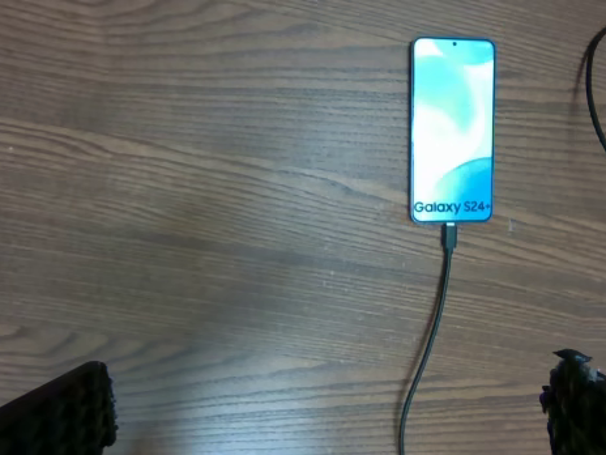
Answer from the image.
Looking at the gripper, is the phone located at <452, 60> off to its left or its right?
Right.

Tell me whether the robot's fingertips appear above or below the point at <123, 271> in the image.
In the image, the robot's fingertips are below the point at <123, 271>.

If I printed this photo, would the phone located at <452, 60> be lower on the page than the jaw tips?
No.

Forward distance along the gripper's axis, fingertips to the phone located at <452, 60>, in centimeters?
It's 31.9 cm.

